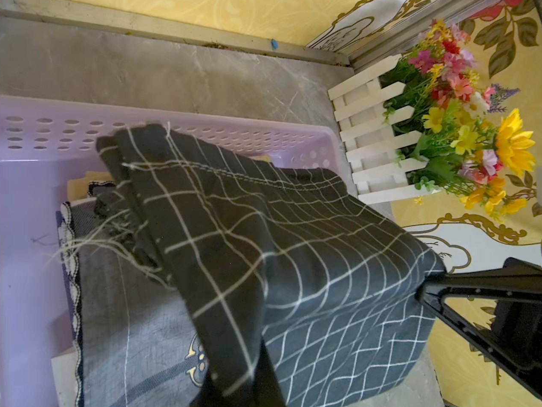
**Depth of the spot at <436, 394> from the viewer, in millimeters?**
Around 614 mm.

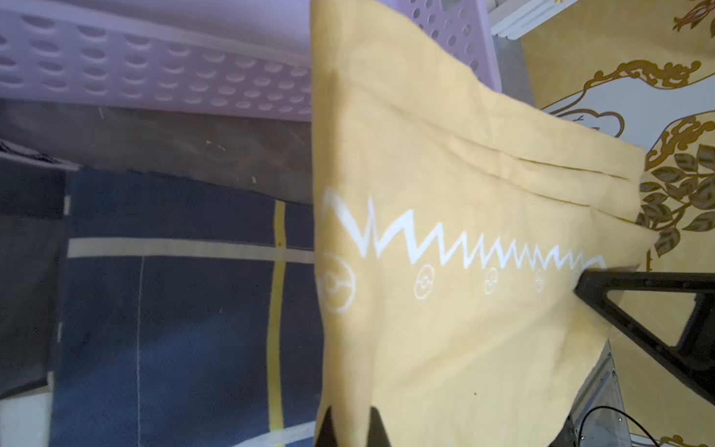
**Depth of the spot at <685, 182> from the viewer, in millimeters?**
Around 482 mm.

